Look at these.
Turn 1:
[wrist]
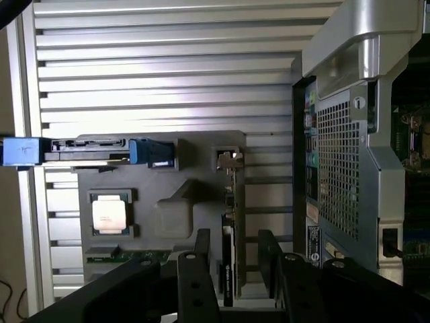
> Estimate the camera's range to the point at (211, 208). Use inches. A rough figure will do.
Around 14 in
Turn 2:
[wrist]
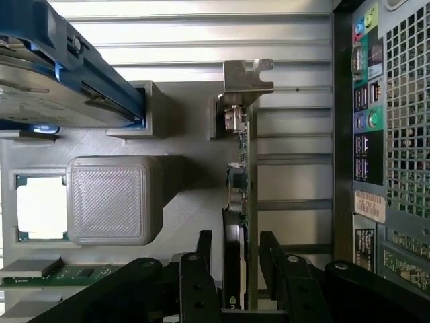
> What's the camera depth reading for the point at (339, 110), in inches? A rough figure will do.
Around 8 in
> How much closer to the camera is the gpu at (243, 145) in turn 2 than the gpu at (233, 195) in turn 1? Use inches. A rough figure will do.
5 in
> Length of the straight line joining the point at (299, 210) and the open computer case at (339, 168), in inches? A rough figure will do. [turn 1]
Around 4 in
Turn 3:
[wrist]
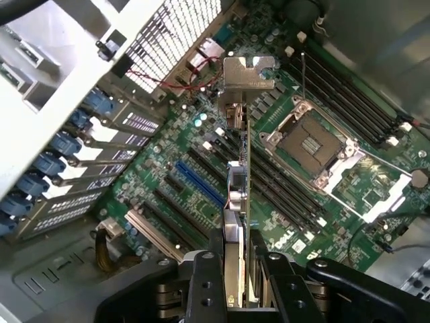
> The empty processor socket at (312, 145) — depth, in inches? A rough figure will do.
Around 12 in
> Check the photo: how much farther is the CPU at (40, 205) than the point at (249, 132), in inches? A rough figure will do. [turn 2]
Around 3 in
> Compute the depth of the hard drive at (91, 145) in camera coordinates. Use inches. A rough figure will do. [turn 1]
Around 8 in
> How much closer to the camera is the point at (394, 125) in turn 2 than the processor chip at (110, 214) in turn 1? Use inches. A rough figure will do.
7 in
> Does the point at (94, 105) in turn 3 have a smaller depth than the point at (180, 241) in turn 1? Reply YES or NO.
YES
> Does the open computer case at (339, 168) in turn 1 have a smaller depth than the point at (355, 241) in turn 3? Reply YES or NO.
YES
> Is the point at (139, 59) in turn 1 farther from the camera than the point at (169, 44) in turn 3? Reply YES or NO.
YES
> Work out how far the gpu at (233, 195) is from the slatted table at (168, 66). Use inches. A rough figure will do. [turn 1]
Around 7 in
